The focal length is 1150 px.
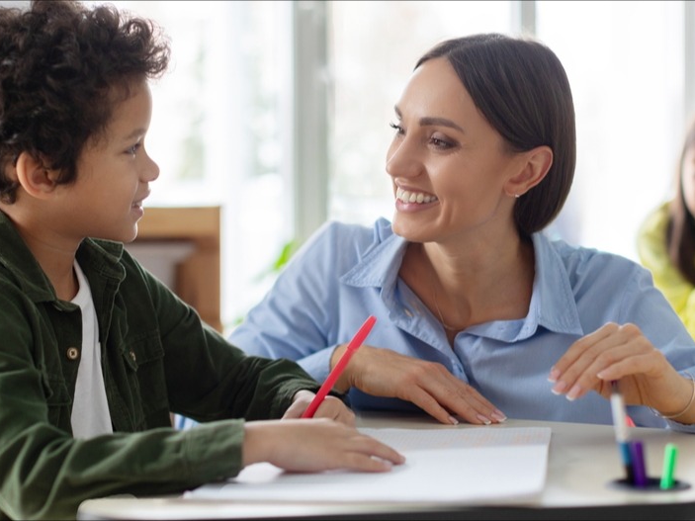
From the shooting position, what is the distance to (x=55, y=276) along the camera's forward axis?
56.1 inches

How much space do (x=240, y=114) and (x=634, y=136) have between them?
2014mm

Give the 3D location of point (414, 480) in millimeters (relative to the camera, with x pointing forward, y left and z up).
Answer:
(1114, -65, -214)

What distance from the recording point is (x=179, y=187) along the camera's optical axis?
13.8 feet

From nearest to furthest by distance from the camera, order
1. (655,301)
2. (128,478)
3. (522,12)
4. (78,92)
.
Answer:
1. (128,478)
2. (78,92)
3. (655,301)
4. (522,12)

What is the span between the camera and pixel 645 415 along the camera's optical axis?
1.67m

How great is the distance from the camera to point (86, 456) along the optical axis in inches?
42.5

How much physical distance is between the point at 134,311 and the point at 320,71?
9.13 ft

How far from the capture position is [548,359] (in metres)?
1.68

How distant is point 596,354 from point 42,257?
2.26 feet

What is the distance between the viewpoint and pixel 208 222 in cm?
319

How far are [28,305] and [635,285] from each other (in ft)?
2.98

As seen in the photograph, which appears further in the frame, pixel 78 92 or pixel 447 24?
pixel 447 24

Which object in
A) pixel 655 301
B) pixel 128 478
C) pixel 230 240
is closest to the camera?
pixel 128 478

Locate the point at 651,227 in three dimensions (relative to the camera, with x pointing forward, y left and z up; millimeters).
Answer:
(3374, -889, 95)

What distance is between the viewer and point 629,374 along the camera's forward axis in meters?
1.42

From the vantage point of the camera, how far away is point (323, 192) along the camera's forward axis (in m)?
4.25

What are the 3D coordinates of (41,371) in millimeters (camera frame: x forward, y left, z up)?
(1239, 334, -121)

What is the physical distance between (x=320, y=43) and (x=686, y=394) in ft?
9.59

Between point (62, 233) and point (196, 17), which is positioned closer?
point (62, 233)

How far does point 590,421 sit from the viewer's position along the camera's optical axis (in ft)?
5.50

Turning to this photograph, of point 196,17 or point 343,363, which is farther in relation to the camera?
point 196,17

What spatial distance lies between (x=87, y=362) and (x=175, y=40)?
281 cm
